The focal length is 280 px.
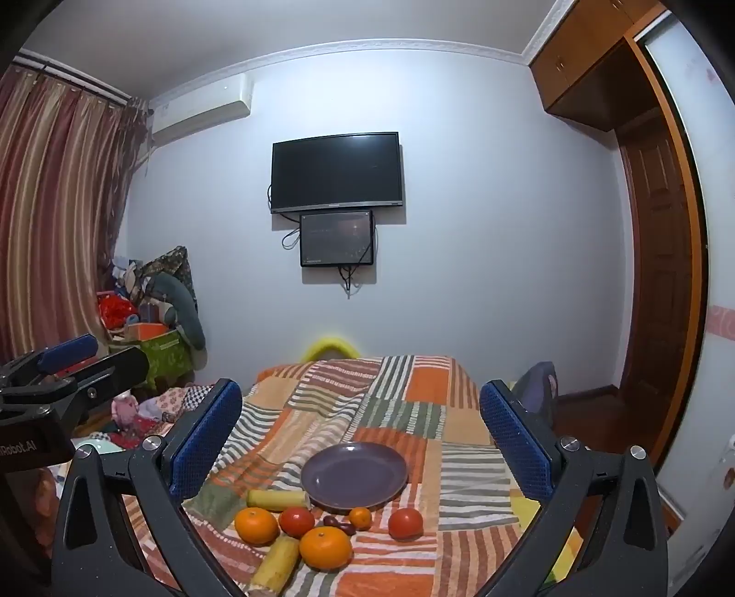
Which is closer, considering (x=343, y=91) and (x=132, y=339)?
(x=132, y=339)

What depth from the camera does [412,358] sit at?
2.674 ft

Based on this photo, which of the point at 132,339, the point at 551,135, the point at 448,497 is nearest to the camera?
the point at 448,497

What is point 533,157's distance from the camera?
123.8 cm

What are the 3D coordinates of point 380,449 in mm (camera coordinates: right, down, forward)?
(37, 254, 450)

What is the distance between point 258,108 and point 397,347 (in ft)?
5.173

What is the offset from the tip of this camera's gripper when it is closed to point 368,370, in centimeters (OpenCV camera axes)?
(2.3, 14.1, 62.4)

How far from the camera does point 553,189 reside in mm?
1241

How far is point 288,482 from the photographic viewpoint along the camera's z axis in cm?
37.8

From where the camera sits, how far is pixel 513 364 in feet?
4.431

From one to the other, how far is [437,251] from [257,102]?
137.1cm

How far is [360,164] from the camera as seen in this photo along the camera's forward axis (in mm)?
1250

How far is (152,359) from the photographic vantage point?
110.9 cm

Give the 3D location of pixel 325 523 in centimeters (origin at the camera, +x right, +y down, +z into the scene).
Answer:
(-4.4, 28.5, 28.8)

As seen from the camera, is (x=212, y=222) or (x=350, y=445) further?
(x=212, y=222)

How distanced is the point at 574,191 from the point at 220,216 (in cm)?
205.7

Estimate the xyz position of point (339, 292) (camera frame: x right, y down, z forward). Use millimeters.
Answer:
(-95, -58, 1371)

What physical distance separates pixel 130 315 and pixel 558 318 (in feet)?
7.670

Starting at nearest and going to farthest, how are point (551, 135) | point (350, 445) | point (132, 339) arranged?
point (350, 445) < point (132, 339) < point (551, 135)

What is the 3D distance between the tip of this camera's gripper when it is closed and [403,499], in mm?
323

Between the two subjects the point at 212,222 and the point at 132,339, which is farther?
the point at 212,222

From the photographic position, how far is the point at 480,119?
1.247 m

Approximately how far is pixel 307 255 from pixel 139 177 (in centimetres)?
144.0

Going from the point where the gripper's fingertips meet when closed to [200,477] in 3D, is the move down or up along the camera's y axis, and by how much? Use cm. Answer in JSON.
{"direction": "down", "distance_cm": 2.4}

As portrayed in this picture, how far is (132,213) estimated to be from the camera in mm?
1419

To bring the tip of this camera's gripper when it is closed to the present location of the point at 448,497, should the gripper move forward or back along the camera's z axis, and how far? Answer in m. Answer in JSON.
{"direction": "forward", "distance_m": 0.192}

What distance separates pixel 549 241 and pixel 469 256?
50.6 cm
